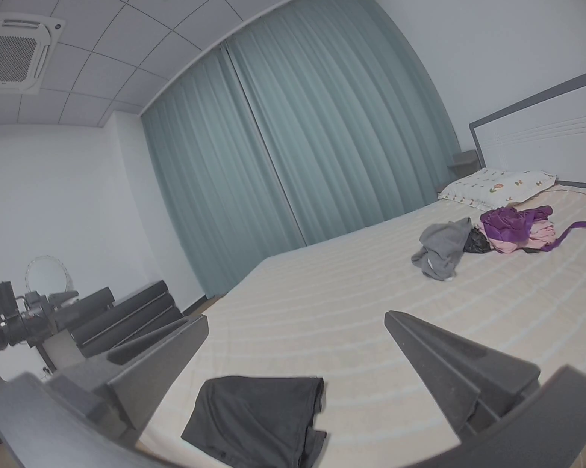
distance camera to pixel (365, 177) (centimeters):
162.2
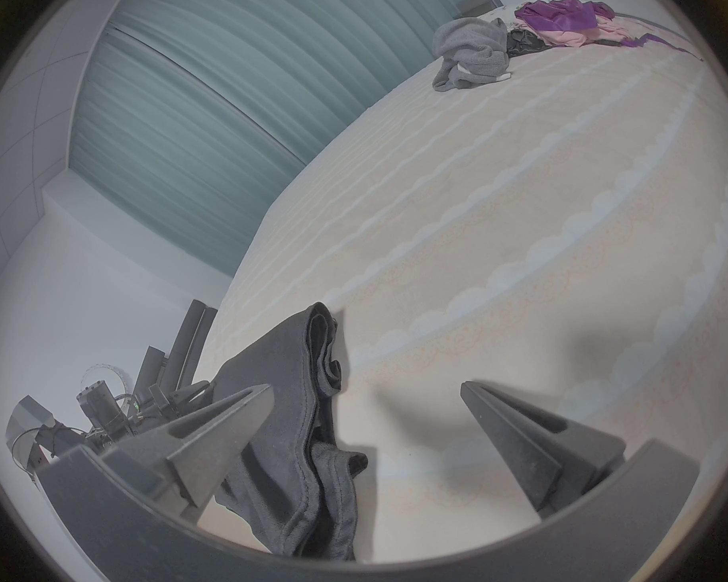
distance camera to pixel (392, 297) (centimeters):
16.1
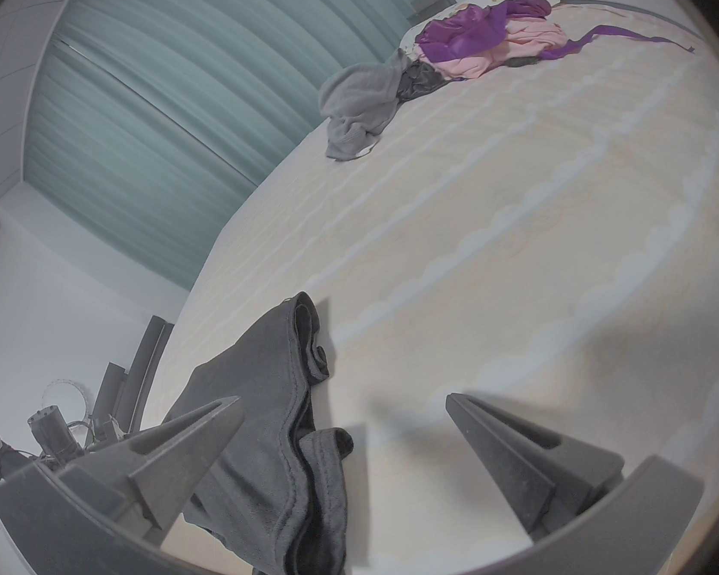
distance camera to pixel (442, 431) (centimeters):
9.3
